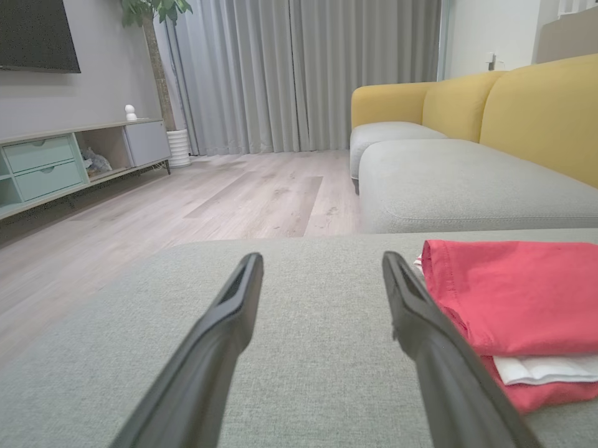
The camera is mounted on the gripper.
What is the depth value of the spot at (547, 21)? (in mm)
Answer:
It's roughly 1409mm from the lens.
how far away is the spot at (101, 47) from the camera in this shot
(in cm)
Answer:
Around 256.2cm.
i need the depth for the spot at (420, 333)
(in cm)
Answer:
Maybe 7.3cm.
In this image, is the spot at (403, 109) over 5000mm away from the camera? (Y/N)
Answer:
N
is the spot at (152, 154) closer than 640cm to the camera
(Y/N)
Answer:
Y
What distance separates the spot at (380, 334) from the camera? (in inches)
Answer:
9.7in or so.
